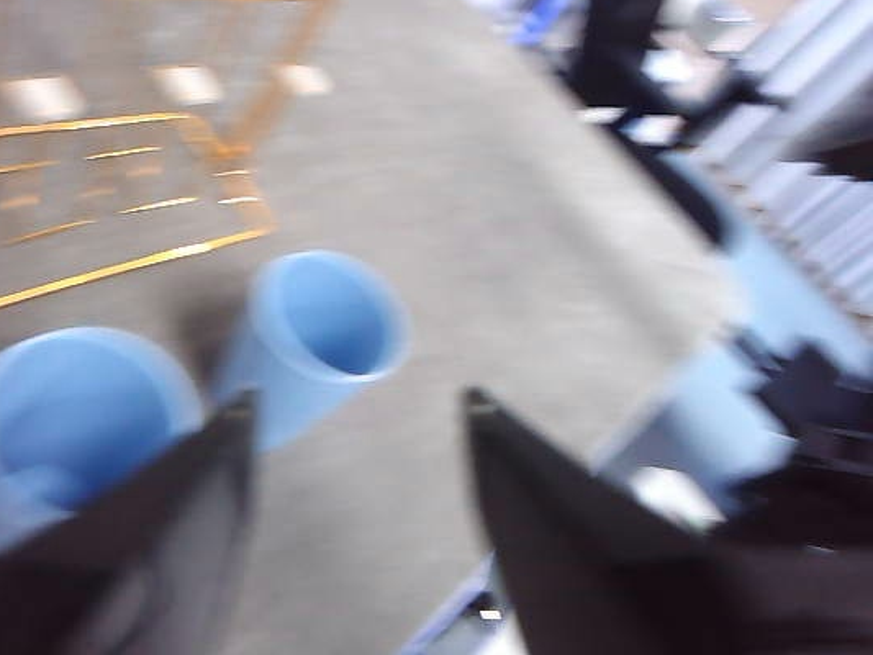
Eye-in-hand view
Prompt: What direction, left or right, puts the gripper in line with the blue cup at (321, 331)?
(A) right
(B) left
Response: B

Prompt: Estimate the camera's range to the blue cup at (321, 331).
(A) 21.0 cm
(B) 44.6 cm
Response: B

